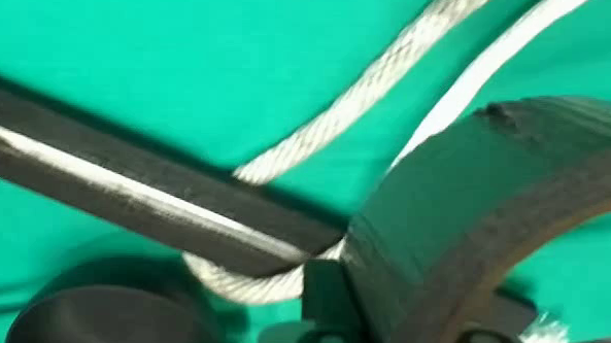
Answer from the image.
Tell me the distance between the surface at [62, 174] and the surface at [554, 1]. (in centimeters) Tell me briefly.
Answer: Approximately 31.3 centimetres.
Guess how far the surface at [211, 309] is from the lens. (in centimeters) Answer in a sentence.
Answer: I'd estimate 54.8 centimetres.
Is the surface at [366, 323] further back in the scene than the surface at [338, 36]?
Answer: No.
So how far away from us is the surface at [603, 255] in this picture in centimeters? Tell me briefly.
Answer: About 54.6 centimetres from the camera.
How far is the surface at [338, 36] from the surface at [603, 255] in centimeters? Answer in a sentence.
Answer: I get 25.3 centimetres.
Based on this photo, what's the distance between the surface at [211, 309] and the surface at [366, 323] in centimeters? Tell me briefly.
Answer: Roughly 42.6 centimetres in a straight line.
